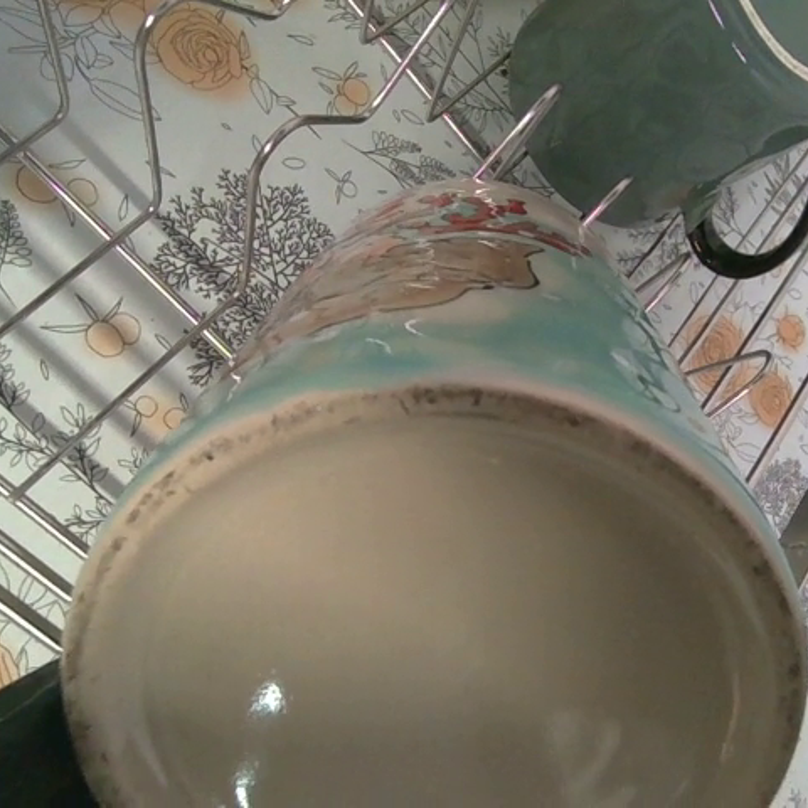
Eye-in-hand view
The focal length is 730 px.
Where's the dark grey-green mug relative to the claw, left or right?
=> I'd say right.
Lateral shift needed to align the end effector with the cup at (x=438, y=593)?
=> It's 0.7 cm to the left.
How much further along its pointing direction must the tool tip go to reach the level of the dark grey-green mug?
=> 15.4 cm from the fingertips.
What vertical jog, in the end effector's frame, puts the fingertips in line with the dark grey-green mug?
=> Roughly 6.8 cm up.
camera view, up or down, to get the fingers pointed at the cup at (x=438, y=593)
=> Up, in the image.
